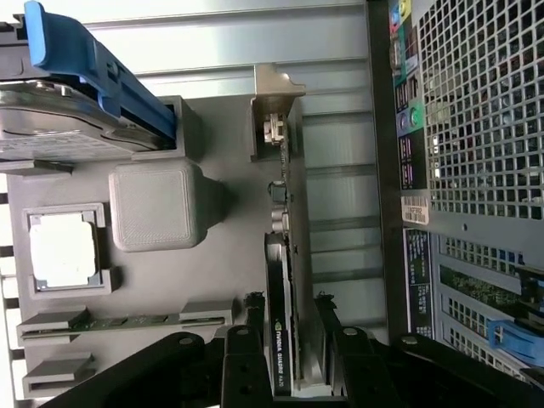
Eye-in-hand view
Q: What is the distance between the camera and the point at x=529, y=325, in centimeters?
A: about 12.6 cm
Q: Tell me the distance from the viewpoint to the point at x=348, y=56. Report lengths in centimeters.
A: about 24.7 cm
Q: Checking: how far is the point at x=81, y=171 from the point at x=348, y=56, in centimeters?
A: about 21.4 cm
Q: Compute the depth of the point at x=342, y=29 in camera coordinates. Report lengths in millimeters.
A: about 246 mm
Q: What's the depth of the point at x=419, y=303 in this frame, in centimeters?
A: about 24.0 cm
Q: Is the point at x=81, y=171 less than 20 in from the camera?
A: yes
